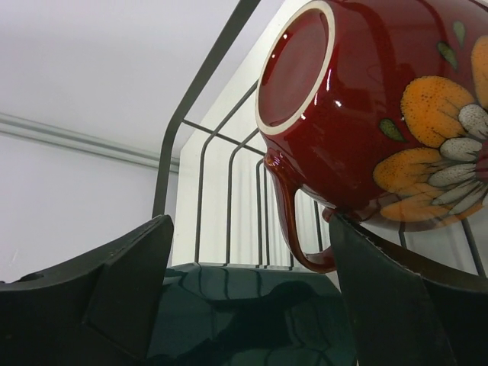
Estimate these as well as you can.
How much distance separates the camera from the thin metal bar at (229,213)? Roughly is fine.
That's 14 inches.
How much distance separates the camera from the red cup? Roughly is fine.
That's 4 inches.
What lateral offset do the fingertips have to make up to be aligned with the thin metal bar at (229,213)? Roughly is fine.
Best guess: 1 inch left.
